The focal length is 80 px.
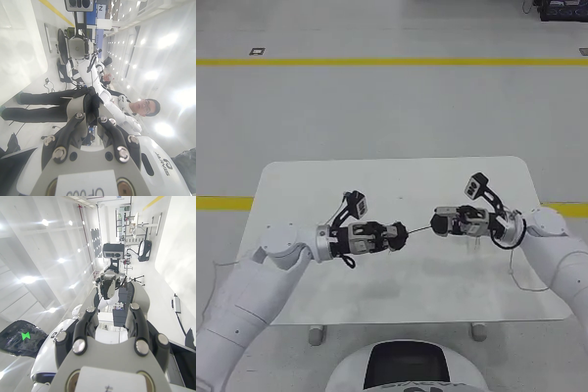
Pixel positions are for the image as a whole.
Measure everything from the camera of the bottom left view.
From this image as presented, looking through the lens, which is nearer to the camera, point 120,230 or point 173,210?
point 173,210

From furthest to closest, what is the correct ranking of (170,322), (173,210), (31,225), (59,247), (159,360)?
1. (59,247)
2. (31,225)
3. (170,322)
4. (173,210)
5. (159,360)

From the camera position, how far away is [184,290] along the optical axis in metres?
0.28

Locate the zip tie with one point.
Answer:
(102, 296)

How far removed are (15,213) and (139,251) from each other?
4.16 m

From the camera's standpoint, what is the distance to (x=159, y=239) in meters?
1.80

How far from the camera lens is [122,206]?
5.01 meters

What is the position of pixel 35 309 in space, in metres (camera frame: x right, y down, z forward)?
(-2.527, 0.603, 4.034)

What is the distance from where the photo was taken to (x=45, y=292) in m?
4.52

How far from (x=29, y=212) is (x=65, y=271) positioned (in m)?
2.67

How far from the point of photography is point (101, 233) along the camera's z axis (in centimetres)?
630.4

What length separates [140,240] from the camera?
282.3 cm

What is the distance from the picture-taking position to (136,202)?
3771mm

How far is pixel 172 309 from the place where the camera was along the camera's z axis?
124.4 cm

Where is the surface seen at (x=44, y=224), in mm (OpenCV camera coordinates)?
(-2289, -3111, 3870)

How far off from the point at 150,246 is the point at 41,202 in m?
4.91

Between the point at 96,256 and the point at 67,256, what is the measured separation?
323.7 cm
